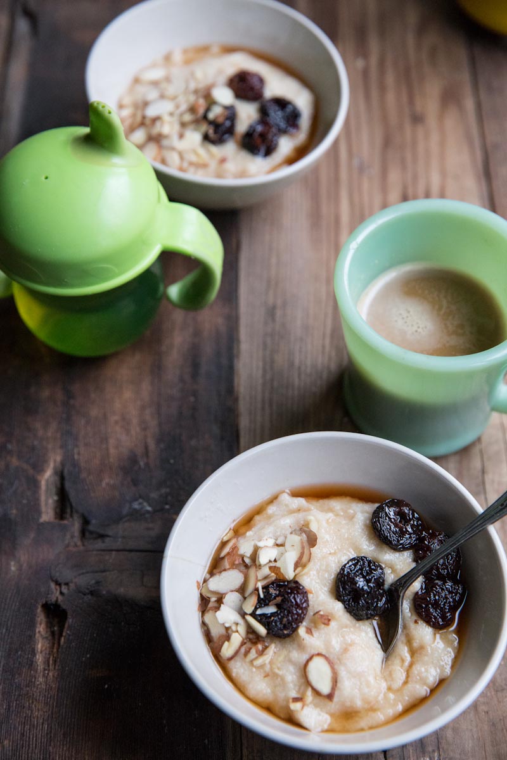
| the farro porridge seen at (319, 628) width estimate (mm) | 100 |
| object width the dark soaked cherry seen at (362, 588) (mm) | 19 |
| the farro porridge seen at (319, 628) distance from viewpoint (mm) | 441 |
